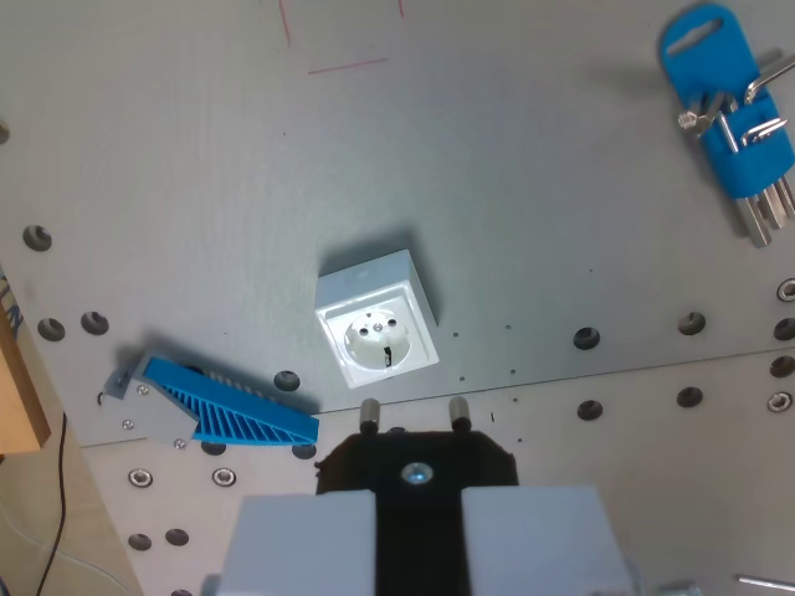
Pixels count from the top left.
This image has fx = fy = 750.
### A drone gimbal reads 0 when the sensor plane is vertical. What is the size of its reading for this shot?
62°

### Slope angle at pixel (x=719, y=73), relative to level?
6°

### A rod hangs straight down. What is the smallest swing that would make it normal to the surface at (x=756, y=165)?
8°

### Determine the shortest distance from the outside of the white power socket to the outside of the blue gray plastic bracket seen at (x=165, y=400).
6.0 centimeters

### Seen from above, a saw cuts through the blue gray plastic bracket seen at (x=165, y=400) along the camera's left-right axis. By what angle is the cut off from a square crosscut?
65°

